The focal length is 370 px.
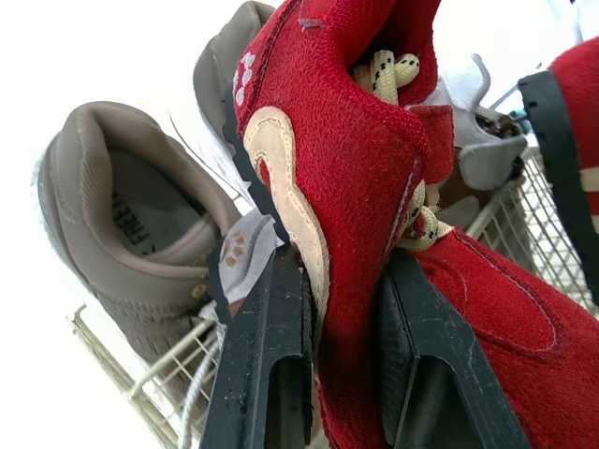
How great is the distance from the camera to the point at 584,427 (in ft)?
0.22

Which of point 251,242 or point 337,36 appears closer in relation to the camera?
point 337,36

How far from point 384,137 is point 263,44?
1.67 inches

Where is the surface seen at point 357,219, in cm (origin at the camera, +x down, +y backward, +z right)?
(-0.1, -6.8, 1.0)

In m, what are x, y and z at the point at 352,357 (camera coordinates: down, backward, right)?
(0.026, -0.072, 0.010)

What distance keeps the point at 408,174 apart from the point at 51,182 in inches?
7.56

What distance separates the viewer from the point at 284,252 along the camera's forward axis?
0.08 metres

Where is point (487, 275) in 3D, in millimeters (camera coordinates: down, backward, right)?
(13, -94, 48)

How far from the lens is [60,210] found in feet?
0.60

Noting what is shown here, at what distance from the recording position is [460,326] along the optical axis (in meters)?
0.06

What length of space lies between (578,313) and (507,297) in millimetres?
15

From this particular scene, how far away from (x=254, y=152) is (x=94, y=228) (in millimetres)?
108

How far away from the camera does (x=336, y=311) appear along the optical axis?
71mm

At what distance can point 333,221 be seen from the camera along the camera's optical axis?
7.0 cm

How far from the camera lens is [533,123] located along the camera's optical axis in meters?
0.15

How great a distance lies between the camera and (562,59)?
0.15 m

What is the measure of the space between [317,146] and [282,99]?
1.7cm

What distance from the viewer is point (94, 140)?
15.8 centimetres

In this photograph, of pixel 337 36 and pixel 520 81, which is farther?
pixel 520 81

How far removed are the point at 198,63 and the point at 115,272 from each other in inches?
6.18
